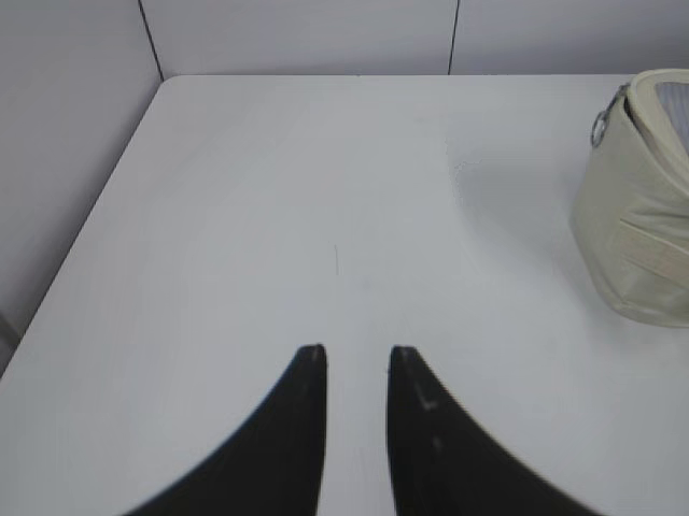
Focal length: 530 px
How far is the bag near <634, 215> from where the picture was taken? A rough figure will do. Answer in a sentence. By my estimate, the bag near <634, 215> is 380 mm from the camera.
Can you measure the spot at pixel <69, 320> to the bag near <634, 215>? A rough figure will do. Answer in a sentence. The segment joining the spot at pixel <69, 320> and the bag near <634, 215> has a length of 434 mm.
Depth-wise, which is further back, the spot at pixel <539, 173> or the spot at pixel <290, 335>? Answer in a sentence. Checking the spot at pixel <539, 173> against the spot at pixel <290, 335>, the farther from the camera turns out to be the spot at pixel <539, 173>.
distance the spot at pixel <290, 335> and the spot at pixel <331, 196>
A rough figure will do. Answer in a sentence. Going straight from the spot at pixel <290, 335> to the spot at pixel <331, 196> covers 164 mm.
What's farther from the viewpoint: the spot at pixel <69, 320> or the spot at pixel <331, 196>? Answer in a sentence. Of the pair the spot at pixel <69, 320> and the spot at pixel <331, 196>, the one farther out is the spot at pixel <331, 196>.
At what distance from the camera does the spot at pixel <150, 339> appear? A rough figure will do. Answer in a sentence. The spot at pixel <150, 339> has a depth from the camera of 410 mm.
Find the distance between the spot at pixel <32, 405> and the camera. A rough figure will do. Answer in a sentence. In this image, the depth of the spot at pixel <32, 405> is roughly 374 mm.
